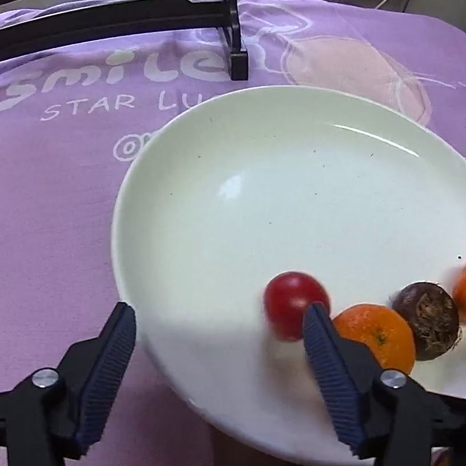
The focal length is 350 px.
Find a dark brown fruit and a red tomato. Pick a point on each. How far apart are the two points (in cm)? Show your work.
Dark brown fruit: pixel (426, 318), depth ≈ 14.8 cm
Red tomato: pixel (294, 296), depth ≈ 15.2 cm
Offset in the image plane ≈ 7.0 cm
Depth offset = 15.2 - 14.8 = 0.4 cm
Straight-line distance = √(offset in the image plane² + depth offset²) = √(7.0² + 0.4²) = 7.0 cm
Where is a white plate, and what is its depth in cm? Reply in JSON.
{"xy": [281, 202], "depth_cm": 21.9}
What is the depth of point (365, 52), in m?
0.335
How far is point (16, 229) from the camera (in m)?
0.207
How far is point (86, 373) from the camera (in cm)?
7.8
